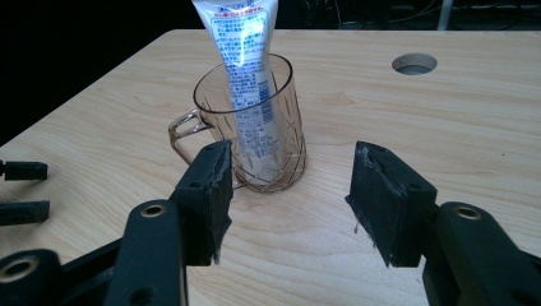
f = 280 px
Estimate depth: the spot at <373, 47>.
A. 384 mm
B. 224 mm
A
depth of the spot at <120, 144>
A. 803 mm
B. 371 mm
C. 1737 mm
D. 172 mm
B
What's the depth to the spot at <143, 188>?
A. 301 mm
B. 554 mm
C. 164 mm
A
Checking: how far is the spot at <52, 174> from my camera right now?
A. 364 mm
B. 205 mm
A
Estimate the camera's range to the spot at <295, 115>.
A. 28 mm
B. 108 mm
C. 213 mm
D. 55 mm
C
Where along the depth axis is the spot at <326, 17>, counting from the camera?
A. 1775 mm
B. 3786 mm
C. 8077 mm
A
